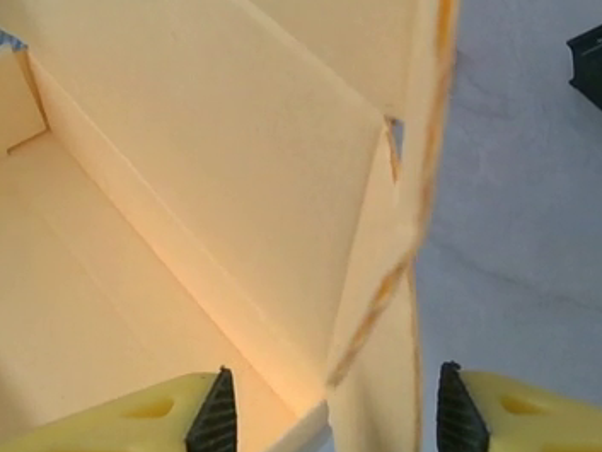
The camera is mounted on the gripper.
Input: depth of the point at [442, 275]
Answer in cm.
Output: 45.0 centimetres
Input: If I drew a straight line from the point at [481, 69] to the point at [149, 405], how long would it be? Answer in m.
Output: 0.535 metres
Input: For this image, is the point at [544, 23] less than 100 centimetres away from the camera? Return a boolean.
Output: true
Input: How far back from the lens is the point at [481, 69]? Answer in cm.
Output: 56.4 centimetres
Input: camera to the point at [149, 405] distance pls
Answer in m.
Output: 0.083 metres
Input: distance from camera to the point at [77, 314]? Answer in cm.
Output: 20.8 centimetres
